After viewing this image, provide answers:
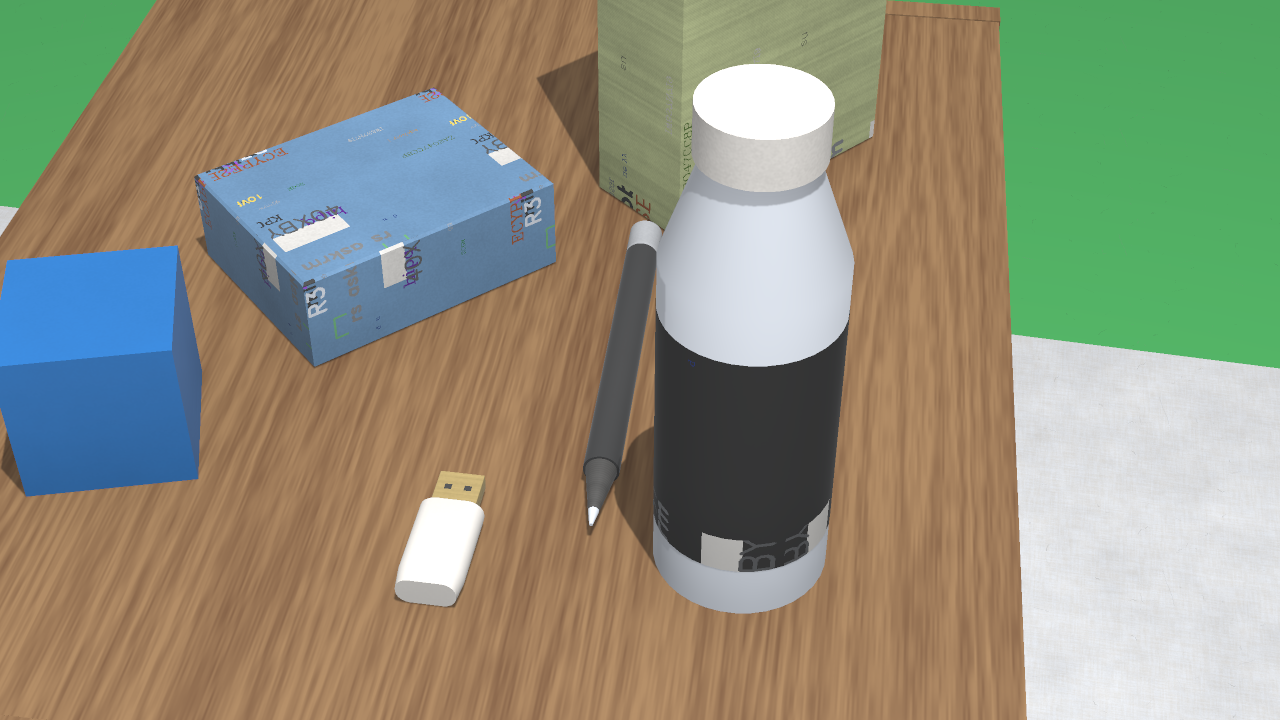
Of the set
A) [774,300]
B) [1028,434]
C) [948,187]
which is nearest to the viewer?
[774,300]

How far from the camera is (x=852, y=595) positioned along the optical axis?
466mm

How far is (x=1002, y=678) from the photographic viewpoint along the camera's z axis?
17.54 inches

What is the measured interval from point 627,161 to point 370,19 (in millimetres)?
154

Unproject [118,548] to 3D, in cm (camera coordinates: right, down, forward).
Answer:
(-13.4, 4.9, 47.8)

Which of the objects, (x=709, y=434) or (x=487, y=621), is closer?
(x=709, y=434)

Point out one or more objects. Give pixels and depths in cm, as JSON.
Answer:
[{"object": "pen", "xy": [620, 365], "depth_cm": 51.9}, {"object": "cube", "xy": [99, 370], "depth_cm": 46.9}]

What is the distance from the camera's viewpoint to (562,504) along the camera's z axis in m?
0.490

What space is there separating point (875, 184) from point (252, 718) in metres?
0.277

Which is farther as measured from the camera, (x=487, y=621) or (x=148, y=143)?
(x=148, y=143)

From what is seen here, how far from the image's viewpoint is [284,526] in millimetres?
484

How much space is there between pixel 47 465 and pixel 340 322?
0.297ft

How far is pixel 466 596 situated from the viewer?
46.5 centimetres

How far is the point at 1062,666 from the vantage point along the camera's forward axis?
1.028 meters

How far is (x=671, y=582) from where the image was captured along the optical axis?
46.7 centimetres

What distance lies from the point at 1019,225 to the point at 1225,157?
419 millimetres

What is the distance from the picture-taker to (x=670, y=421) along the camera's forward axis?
43.3 cm

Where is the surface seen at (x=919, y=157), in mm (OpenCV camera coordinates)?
(93, -67, 617)
